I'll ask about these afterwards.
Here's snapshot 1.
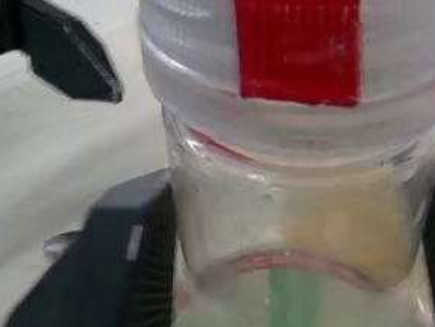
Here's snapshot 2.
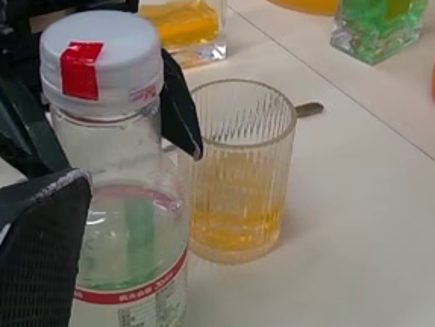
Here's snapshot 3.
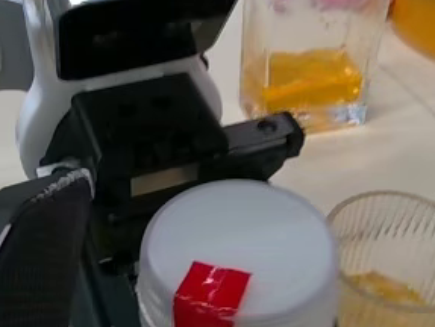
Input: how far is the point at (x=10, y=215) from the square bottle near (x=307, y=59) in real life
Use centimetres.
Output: 36.7
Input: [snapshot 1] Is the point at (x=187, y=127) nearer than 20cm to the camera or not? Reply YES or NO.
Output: YES.
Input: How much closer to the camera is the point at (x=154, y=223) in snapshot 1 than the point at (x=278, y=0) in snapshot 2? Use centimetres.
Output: 57.0
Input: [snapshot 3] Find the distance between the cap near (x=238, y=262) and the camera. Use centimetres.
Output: 10.4
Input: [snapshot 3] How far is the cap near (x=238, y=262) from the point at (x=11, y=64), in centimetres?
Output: 16.9
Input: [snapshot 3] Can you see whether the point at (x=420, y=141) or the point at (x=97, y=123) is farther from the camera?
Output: point at (x=420, y=141)
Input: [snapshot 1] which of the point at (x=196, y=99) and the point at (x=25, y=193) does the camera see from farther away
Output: point at (x=25, y=193)
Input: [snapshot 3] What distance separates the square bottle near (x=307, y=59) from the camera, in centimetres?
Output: 42.1
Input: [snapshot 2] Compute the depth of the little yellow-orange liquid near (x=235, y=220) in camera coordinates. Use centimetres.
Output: 34.5
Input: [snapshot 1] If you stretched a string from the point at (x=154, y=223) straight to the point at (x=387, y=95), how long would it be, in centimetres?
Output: 3.4
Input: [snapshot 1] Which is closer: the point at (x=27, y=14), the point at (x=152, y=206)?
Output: point at (x=152, y=206)
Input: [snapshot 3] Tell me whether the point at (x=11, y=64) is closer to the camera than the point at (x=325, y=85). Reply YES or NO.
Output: YES.
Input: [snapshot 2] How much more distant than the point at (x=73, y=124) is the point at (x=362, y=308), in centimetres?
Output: 15.3
